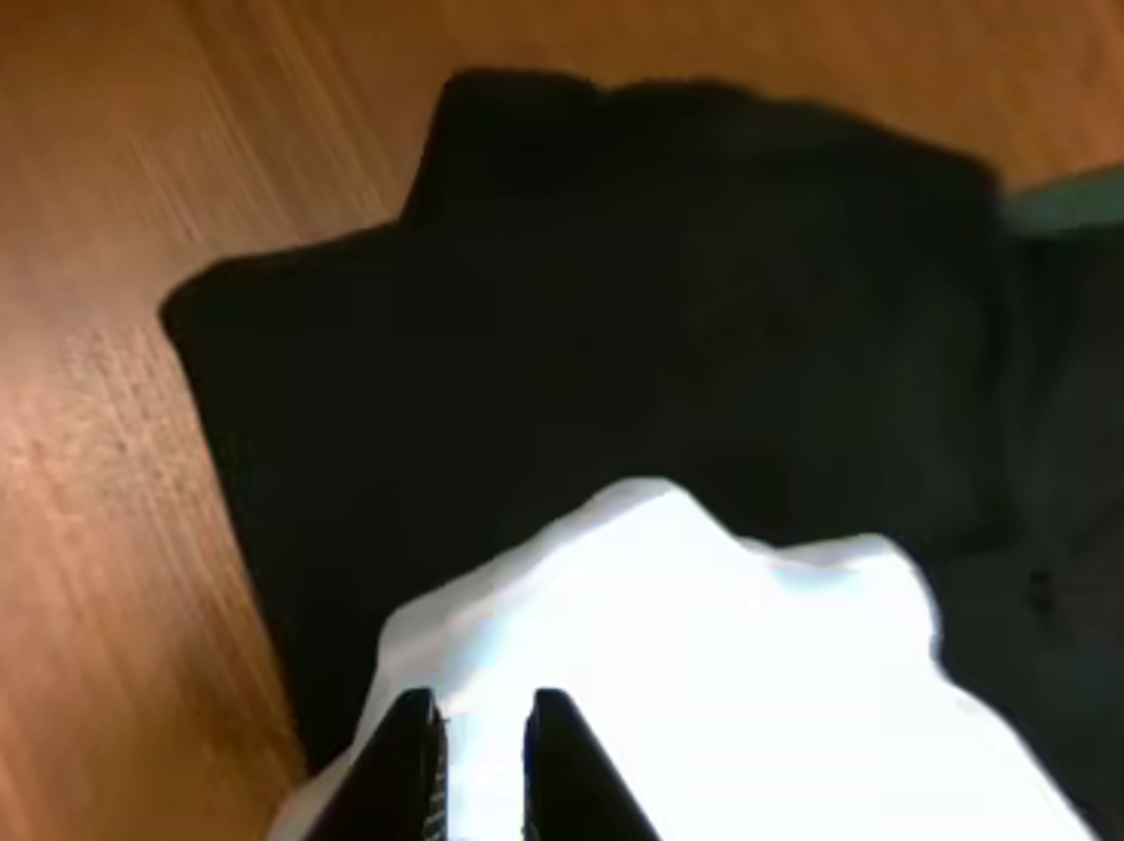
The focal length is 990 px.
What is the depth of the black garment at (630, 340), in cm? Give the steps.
Physical span: about 18.6 cm
Endpoints: (223, 479), (990, 218)
Span in pixels = sqrt((990 - 223)^2 + (479 - 218)^2) = 810 px
Depth = focal length * physical span / span in pixels = 990 * 18.6 / 810 = 22.7 cm
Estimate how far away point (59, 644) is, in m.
0.191
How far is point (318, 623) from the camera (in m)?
0.198
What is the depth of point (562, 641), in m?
0.147
